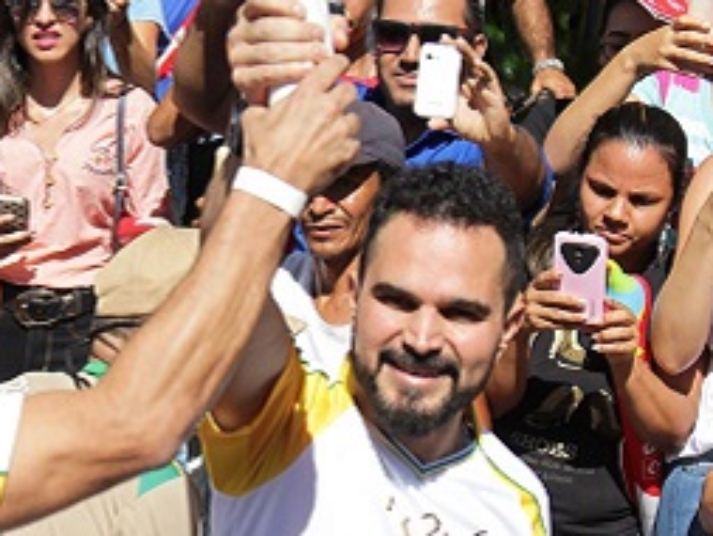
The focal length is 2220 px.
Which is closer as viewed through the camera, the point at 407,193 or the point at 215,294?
the point at 215,294

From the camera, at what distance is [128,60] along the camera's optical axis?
599cm

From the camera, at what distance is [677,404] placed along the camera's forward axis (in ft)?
15.4

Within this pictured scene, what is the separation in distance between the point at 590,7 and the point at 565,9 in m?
0.11

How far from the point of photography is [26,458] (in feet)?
8.86

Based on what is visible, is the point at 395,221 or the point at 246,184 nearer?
the point at 246,184

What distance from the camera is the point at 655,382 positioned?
4.70 metres

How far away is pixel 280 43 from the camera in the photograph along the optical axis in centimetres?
287

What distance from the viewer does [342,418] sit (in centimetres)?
330

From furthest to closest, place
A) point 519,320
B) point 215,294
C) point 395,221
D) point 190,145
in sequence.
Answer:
point 190,145 > point 519,320 > point 395,221 > point 215,294

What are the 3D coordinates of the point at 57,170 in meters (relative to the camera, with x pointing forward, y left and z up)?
(5.41, 0.73, 0.24)

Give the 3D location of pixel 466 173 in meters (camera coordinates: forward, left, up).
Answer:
(3.61, -0.18, 0.15)

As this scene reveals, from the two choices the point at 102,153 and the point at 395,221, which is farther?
the point at 102,153

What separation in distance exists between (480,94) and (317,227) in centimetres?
80

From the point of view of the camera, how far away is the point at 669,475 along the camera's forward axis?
480 cm

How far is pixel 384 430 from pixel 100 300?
1.61 metres

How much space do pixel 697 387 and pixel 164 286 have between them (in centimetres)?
114

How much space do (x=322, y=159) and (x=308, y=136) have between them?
34 mm

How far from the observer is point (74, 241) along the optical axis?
5353 millimetres

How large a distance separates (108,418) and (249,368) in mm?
387

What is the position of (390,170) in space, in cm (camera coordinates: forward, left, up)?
(465, -7, 20)

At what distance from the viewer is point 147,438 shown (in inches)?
105

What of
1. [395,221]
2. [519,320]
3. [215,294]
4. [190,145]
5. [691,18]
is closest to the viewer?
[215,294]
